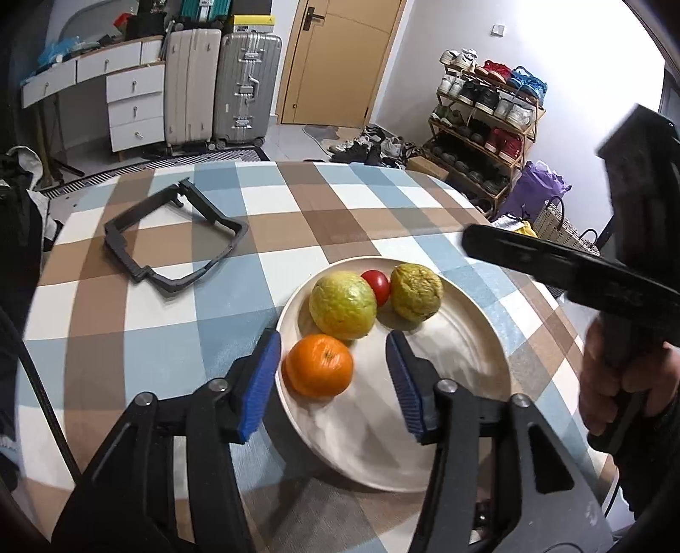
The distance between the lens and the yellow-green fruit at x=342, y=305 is 175 mm.
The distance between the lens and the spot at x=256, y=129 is 1439 mm.
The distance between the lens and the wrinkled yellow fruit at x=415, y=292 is 204 mm.
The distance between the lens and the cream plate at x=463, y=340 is 223 mm.
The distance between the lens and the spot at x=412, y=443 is 151 mm.
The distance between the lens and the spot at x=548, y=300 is 320 mm.
